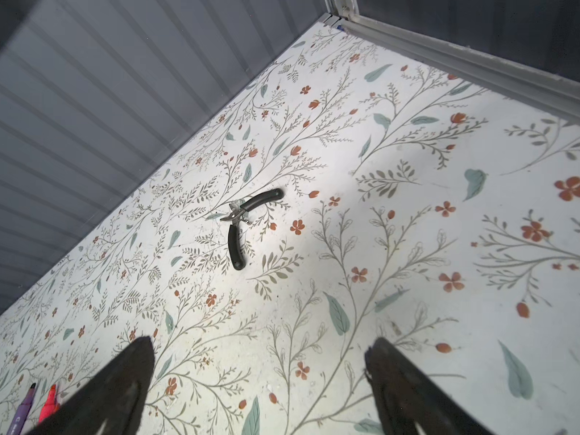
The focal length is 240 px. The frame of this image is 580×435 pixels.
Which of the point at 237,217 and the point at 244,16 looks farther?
the point at 244,16

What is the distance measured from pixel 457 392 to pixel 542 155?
166mm

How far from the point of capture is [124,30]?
36.0 cm

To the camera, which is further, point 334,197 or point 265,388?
point 334,197

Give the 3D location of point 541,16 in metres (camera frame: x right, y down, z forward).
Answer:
(0.219, -0.166, 0.240)

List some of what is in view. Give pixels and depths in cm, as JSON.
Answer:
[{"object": "pliers", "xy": [235, 238], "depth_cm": 28.8}]

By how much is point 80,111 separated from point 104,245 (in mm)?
243

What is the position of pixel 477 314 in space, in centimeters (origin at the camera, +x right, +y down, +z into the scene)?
(11.9, 5.9, 17.5)

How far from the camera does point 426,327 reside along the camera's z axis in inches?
7.20

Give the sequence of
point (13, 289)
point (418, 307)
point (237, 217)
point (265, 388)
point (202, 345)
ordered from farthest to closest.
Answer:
point (13, 289) → point (237, 217) → point (202, 345) → point (265, 388) → point (418, 307)

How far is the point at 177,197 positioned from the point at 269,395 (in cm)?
31.8

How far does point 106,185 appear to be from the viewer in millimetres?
507

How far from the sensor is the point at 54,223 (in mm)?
511

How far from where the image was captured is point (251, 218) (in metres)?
0.303

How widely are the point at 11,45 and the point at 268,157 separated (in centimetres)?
42.1

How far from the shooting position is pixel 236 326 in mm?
246

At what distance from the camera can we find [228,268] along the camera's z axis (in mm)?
284

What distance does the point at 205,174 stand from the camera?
15.48 inches
